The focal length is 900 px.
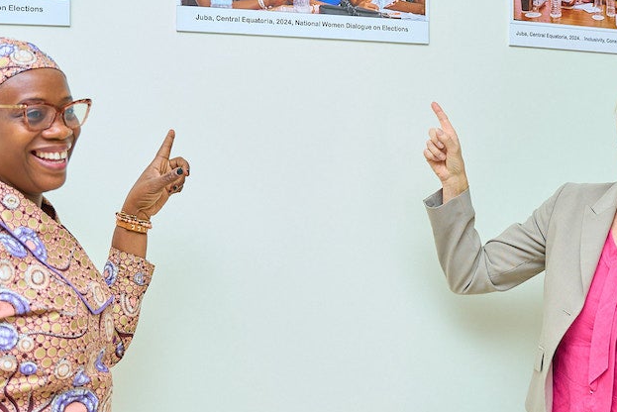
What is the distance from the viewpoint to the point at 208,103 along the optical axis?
2182 mm

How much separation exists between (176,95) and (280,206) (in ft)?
1.20

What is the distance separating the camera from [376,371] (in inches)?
90.4

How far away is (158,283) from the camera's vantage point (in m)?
2.16

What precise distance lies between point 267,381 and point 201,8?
916mm

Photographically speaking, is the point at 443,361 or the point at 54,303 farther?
the point at 443,361

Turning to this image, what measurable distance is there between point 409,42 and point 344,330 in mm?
756

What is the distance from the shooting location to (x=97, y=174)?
210 centimetres

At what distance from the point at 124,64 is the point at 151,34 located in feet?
0.32

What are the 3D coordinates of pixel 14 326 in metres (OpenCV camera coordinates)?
(-0.43, 0.18, 1.33)

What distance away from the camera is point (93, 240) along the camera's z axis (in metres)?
2.10

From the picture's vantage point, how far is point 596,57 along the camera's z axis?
8.21 ft

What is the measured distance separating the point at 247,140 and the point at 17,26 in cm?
57

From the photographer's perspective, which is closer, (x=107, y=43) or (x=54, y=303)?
(x=54, y=303)

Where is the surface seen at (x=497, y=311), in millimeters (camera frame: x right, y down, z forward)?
(514, 287, 2416)

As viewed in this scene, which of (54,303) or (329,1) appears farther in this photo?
(329,1)

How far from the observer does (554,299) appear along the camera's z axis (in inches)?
76.7

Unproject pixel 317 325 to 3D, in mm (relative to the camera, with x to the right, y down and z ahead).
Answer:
(23, 301, 2258)

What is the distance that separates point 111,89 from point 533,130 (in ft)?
3.70

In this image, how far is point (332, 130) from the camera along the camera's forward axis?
227cm

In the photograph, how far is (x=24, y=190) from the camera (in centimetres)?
146
